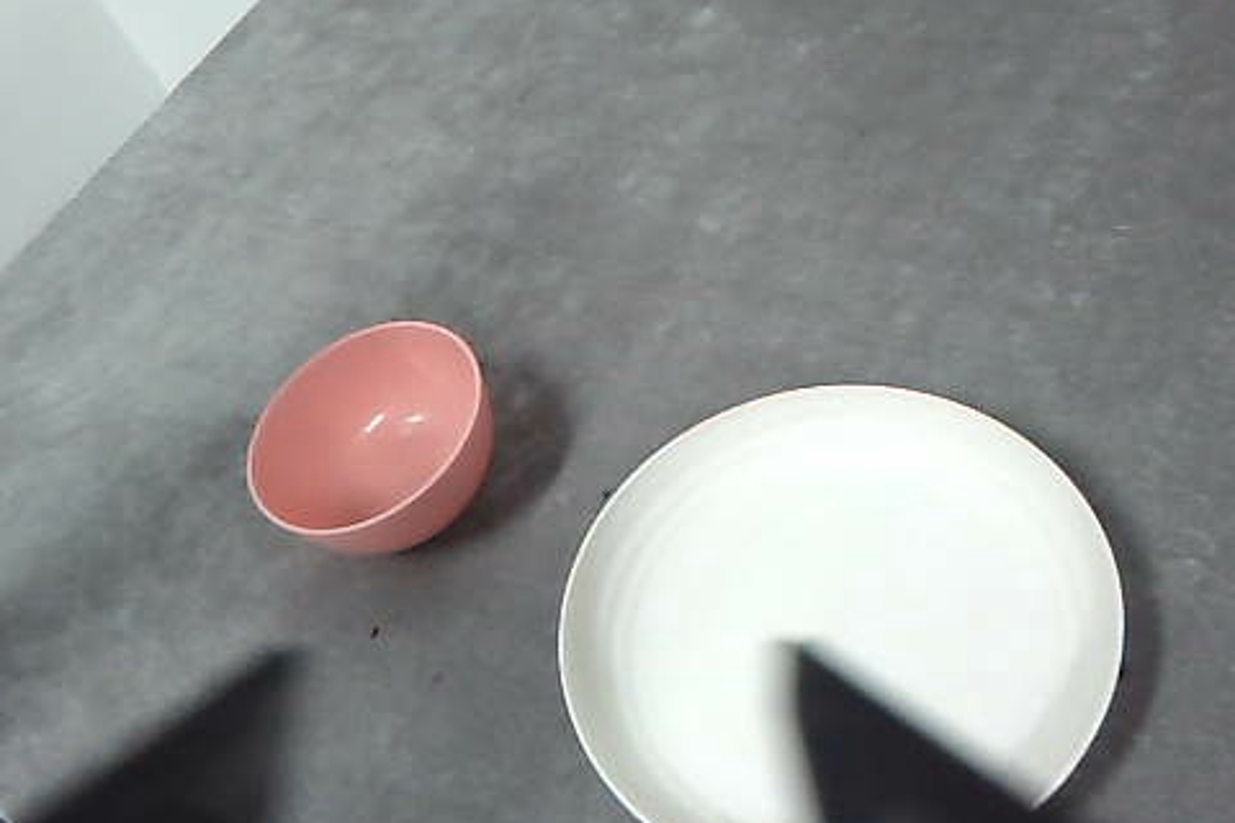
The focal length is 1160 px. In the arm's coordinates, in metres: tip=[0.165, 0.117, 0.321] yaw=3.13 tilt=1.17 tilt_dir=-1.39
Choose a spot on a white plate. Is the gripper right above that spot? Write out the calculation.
White plate: at (883, 525)
Where the gripper would land: below the picture
Error right in the picture ≈ 0.022 m
Error up in the picture ≈ 0.218 m
Picture right, in the arm's axes = (cos(yaw), sin(yaw)) = (cos(3.13), sin(3.13)) = (-1.000, 0.012)
Picture up, in the arm's axes = (-sin(yaw), cos(yaw)) = (-0.012, -1.000)
Move = error right * picture right + error up * picture up = 0.022 * (-1.000, 0.012) + 0.218 * (-0.012, -1.000) = (-0.025, -0.218) m
Target = tip + move = (0.165, 0.117) + (-0.025, -0.218) = (0.140, -0.101) m
Length of the move = sqrt((-0.025)^2 + (-0.218)^2) = 0.219 m
Lined up (within 0.02 m)? 0.219 >= 0.02, so no
